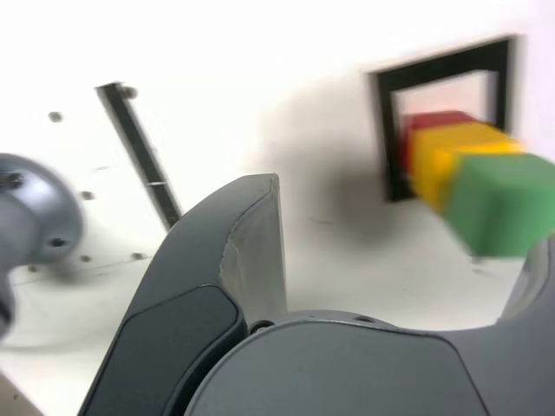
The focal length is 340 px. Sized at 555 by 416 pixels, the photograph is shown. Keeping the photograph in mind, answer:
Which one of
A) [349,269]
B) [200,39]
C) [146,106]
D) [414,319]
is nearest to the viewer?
[200,39]

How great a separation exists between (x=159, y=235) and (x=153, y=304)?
244 millimetres

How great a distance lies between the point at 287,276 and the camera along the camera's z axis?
12.64 inches

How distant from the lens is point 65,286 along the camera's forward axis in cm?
33.7

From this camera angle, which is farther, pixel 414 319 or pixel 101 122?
pixel 414 319

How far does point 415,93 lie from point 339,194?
94 mm

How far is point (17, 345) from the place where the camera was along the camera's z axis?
383 millimetres

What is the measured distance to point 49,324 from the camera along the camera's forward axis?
365 millimetres

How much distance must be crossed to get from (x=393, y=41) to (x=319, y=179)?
110mm

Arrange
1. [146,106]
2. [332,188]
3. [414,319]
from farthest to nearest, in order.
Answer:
[414,319] → [332,188] → [146,106]

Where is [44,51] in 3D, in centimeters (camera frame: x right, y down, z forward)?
(-16.0, -10.9, 23.3)

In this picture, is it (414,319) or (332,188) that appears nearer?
(332,188)

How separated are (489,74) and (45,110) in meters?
0.323

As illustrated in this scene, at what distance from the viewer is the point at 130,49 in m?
0.231

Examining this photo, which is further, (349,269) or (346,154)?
(349,269)

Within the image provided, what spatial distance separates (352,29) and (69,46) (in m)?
0.193

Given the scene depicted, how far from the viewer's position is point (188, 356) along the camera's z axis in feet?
0.200

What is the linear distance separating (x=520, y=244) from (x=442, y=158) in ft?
0.188

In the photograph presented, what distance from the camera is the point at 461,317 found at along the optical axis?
0.341 metres

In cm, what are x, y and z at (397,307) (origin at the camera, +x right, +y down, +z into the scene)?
(12.3, 9.9, 33.7)

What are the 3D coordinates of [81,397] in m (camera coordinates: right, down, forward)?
(-0.247, 0.242, 0.429)

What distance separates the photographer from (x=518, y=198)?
138mm

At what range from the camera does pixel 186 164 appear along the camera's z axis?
270 millimetres
